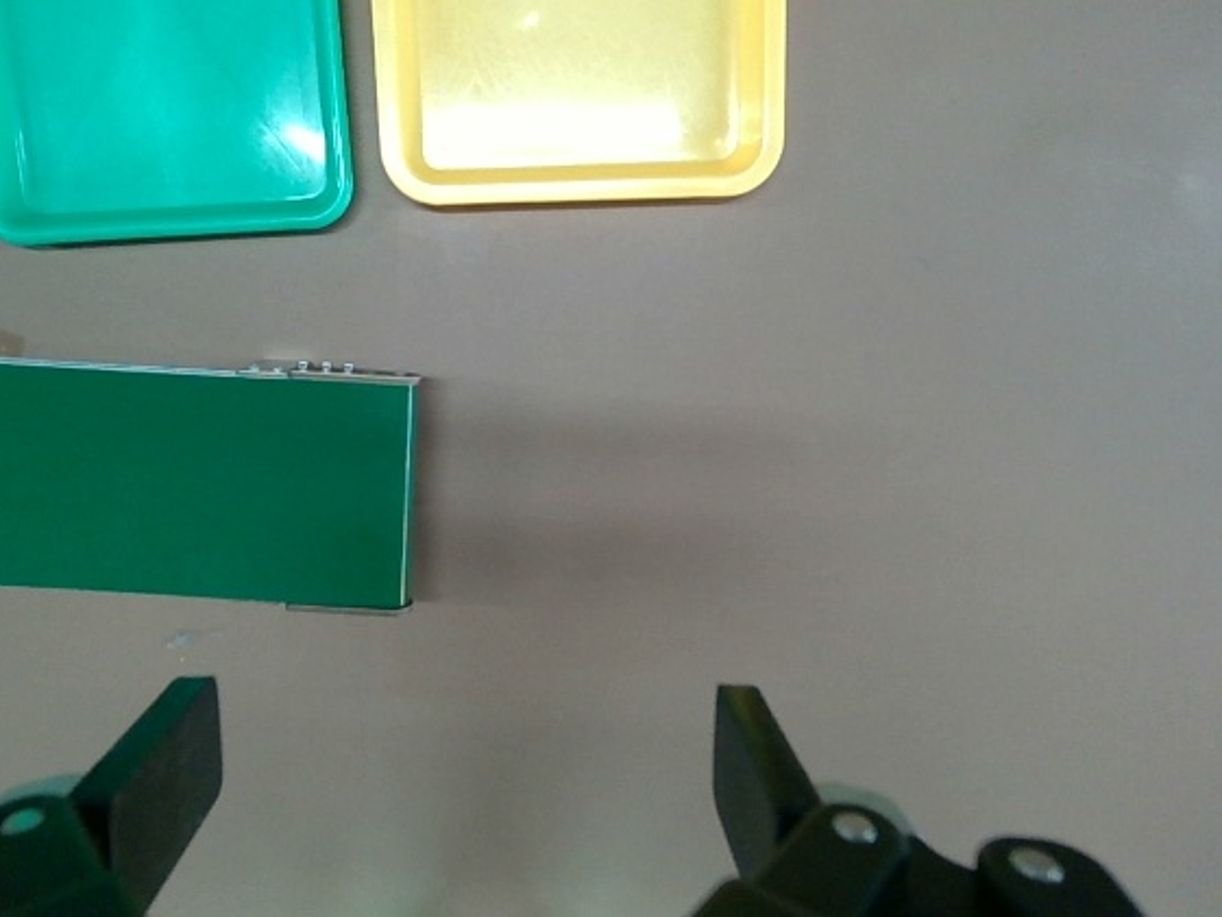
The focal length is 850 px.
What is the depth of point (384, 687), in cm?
63.8
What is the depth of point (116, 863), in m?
0.113
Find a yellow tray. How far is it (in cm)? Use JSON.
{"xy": [580, 25], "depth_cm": 56.3}
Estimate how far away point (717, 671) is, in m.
0.638
